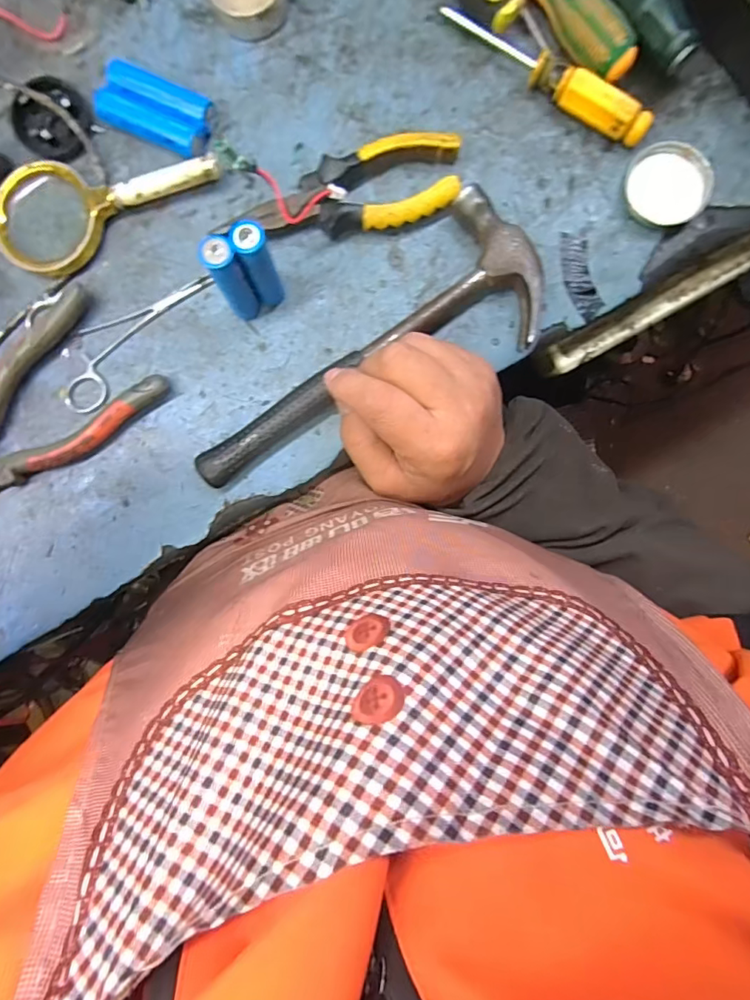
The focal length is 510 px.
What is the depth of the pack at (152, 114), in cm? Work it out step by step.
Endpoints: (100, 85), (210, 135)
Actual size ~ 7.6 cm
Size in pixels = sqrt((210 - 100)**2 + (135 - 85)**2) = 121 px
Distance = focal length * actual size / size in pixels = 510 * 7.6 / 121 = 32.0 cm
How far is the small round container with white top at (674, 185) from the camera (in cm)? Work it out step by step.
Endpoints: (622, 185), (714, 185)
Actual size ~ 5.8 cm
Size in pixels = 714 - 622 = 92 px
Distance = focal length * actual size / size in pixels = 510 * 5.8 / 92 = 32.2 cm
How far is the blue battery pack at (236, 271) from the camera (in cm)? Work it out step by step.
Endpoints: (217, 233), (253, 320)
Actual size ~ 5.6 cm
Size in pixels = sqrt((253 - 217)**2 + (320 - 233)**2) = 94 px
Distance = focal length * actual size / size in pixels = 510 * 5.6 / 94 = 30.4 cm
